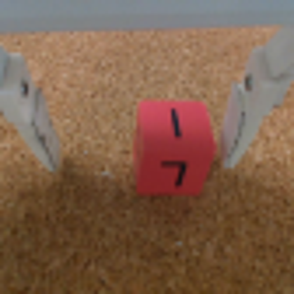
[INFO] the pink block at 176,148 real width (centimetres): 4
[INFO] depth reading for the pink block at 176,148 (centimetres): 17
